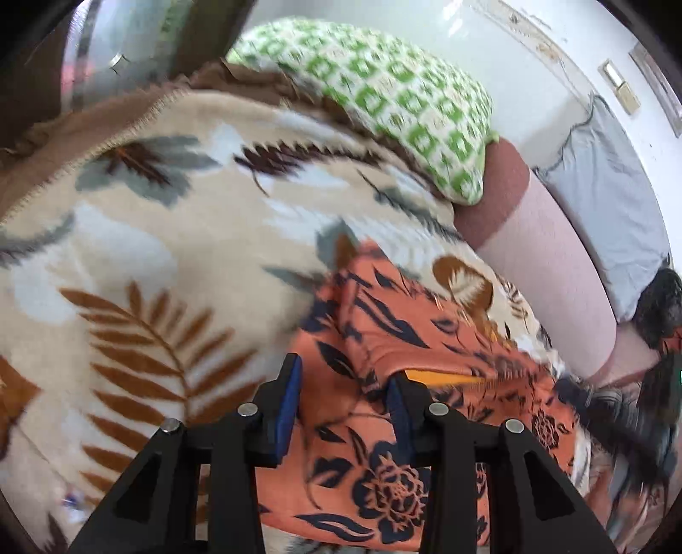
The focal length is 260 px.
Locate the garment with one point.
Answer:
[409,341]

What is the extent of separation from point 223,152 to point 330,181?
12.8cm

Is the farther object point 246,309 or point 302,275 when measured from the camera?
point 302,275

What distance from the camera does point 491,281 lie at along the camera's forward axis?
0.408 meters

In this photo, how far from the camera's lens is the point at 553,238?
411mm

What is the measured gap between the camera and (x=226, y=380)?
136mm

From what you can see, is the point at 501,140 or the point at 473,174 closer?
the point at 473,174

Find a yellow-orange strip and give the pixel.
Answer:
(443,377)

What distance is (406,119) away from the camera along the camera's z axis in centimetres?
30.8

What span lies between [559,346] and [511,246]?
0.330 m

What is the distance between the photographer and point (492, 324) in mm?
325

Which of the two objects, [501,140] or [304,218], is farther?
[501,140]

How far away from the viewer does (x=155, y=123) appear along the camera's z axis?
19.1 centimetres

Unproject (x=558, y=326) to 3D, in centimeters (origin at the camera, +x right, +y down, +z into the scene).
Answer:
(53.3, 8.1, 47.1)

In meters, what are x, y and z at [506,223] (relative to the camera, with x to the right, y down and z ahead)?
(0.322, -0.136, 0.421)

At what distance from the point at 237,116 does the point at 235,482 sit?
331mm

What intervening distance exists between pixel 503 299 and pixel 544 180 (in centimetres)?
36.1

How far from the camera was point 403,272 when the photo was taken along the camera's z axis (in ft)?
0.909

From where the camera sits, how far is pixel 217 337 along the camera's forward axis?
0.146 metres

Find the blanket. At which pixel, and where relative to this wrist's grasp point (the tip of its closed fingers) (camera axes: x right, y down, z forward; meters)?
[162, 239], offset (-0.130, -0.075, 0.027)
